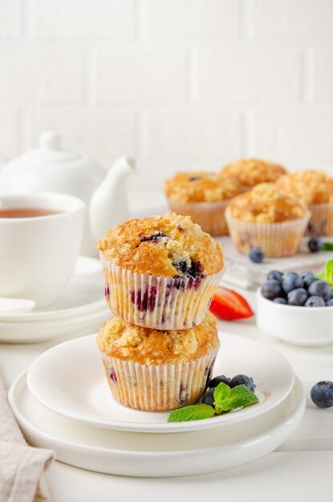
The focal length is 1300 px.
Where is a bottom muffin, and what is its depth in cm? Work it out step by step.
Position in the image: (157, 362)
Edge pixels: (103, 362), (213, 362)
Span in the image = 213 - 103 = 110 px
Physical span ~ 6.4 cm
Depth = focal length * physical span / span in the image = 1300 * 6.4 / 110 = 75.6 cm
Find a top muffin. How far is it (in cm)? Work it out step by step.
Position in the image: (163, 247)
Edge pixels: (100, 240), (222, 253)
Span in the image = sqrt((222 - 100)**2 + (253 - 240)**2) = 123 px
Physical span ~ 7.0 cm
Depth = focal length * physical span / span in the image = 1300 * 7.0 / 123 = 74.0 cm
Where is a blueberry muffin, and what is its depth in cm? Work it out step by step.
Position in the image: (160, 272)
Edge pixels: (101, 254), (215, 286)
Span in the image = sqrt((215 - 101)**2 + (286 - 254)**2) = 118 px
Physical span ~ 6.8 cm
Depth = focal length * physical span / span in the image = 1300 * 6.8 / 118 = 74.9 cm
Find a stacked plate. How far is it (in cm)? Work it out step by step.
Position in the image: (144, 436)
Edge pixels: (14, 412), (302, 414)
Span in the image = sqrt((302 - 14)**2 + (414 - 412)**2) = 288 px
Physical span ~ 16.0 cm
Depth = focal length * physical span / span in the image = 1300 * 16.0 / 288 = 72.2 cm
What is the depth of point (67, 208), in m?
0.962
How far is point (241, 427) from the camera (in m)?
0.720
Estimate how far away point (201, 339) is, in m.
0.757
